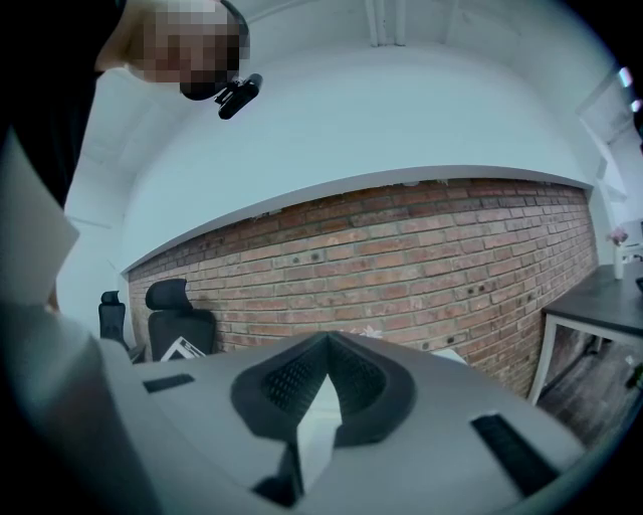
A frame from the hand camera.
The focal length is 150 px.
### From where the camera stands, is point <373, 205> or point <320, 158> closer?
point <320, 158>

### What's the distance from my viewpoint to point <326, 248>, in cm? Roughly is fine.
around 61 centimetres

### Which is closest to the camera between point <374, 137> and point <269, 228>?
point <374, 137>

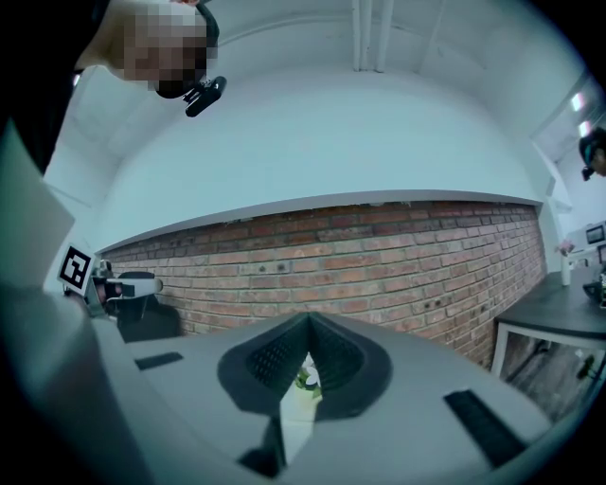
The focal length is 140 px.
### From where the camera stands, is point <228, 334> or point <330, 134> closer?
point <228, 334>

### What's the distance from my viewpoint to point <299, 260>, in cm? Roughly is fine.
around 59 centimetres

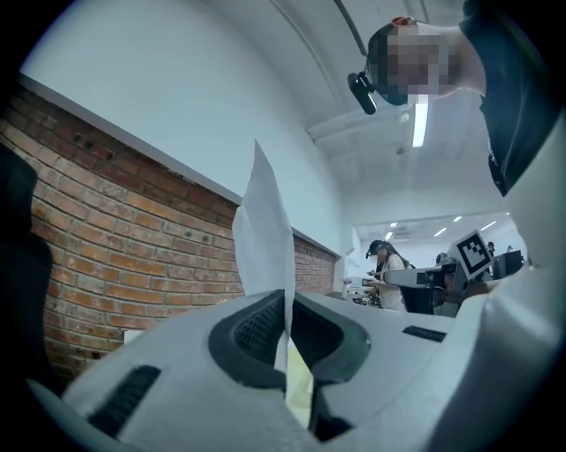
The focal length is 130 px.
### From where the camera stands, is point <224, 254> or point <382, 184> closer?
point <224, 254>

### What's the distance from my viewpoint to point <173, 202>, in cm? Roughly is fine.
around 49 centimetres

